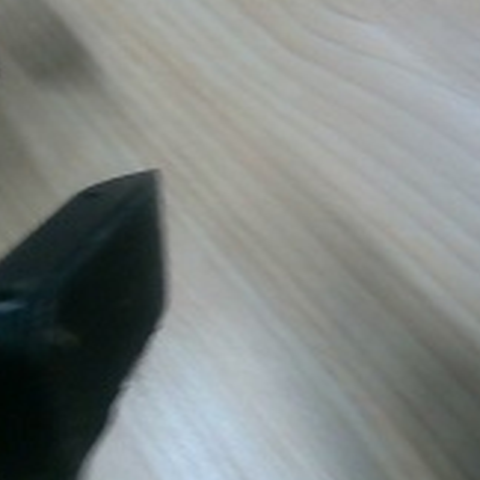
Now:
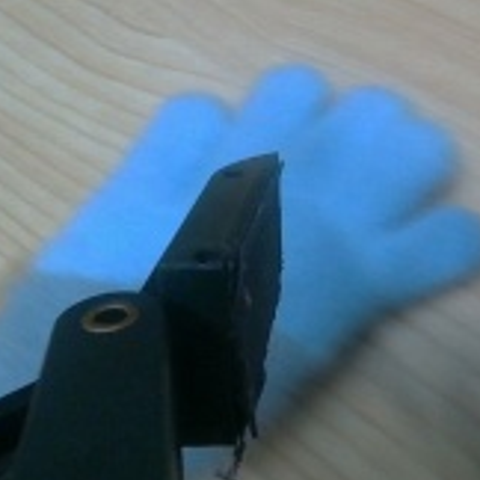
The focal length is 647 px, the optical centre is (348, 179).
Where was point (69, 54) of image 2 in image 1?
[275, 34]
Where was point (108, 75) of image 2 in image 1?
[308, 58]
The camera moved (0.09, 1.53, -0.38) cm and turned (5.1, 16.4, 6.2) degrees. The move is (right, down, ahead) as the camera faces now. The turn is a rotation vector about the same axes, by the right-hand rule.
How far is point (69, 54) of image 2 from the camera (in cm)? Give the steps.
In image 1: (275, 34)
Lens distortion: small
Corrected for the turn = (275, 34) rotated by (-5.1, -16.4, -6.2) degrees = (65, 104)
Disparity in y = 104 − 54 = 50 px
Pixels from centre = 104 − 179 = -75 px
Depth = (focal length × move down − pixels from centre × move ahead) / disparity = (647 × 1.53 − (-75) × (-0.38)) / 50 = (989.91 − 28.5) / 50 = 961.41 / 50 = 19.2 cm
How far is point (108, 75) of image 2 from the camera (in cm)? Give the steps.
In image 1: (308, 58)
Lens distortion: small
Corrected for the turn = (308, 58) rotated by (-5.1, -16.4, -6.2) degrees = (105, 127)
Disparity in y = 127 − 75 = 52 px
Pixels from centre = 127 − 179 = -52 px
Depth = (focal length × move down − pixels from centre × move ahead) / disparity = (647 × 1.53 − (-52) × (-0.38)) / 52 = (989.91 − 19.76) / 52 = 970.15 / 52 = 18.7 cm
